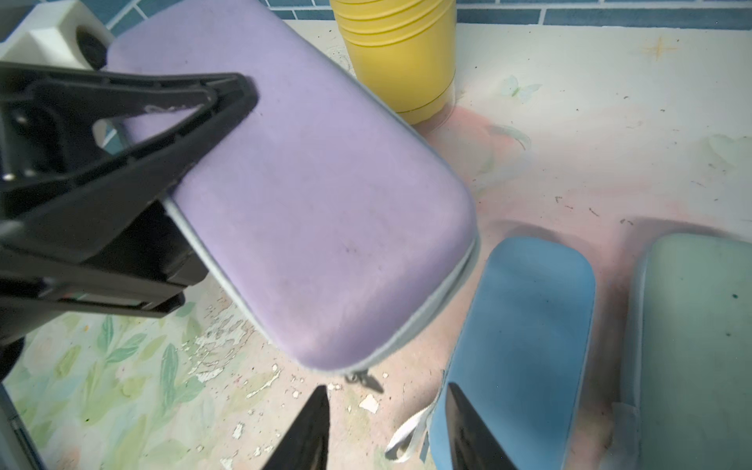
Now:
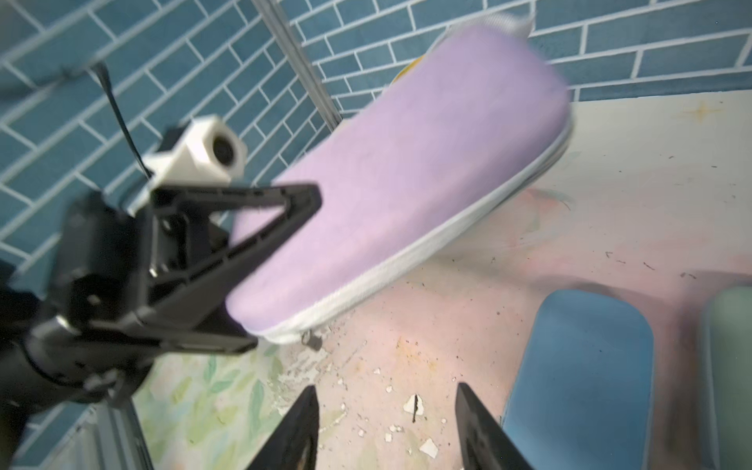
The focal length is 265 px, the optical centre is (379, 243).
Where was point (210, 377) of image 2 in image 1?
[106, 344]
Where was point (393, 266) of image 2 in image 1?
moved
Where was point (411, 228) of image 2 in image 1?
moved
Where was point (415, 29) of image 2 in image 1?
out of view
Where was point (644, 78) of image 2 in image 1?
[611, 3]
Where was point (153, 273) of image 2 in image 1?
moved
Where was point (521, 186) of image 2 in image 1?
moved
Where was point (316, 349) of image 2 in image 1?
hidden
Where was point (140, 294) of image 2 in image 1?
moved
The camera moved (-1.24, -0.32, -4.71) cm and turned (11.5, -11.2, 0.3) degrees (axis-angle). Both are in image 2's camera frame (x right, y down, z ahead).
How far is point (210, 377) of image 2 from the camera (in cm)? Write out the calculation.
Same point in image 1: (106, 344)
Lens distortion: small, but non-square pixels can throw off triangulation
Depth ~ 40.9 cm
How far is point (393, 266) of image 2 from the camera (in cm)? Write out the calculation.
Same point in image 1: it moved, so can't triangulate
Depth ~ 11.2 cm
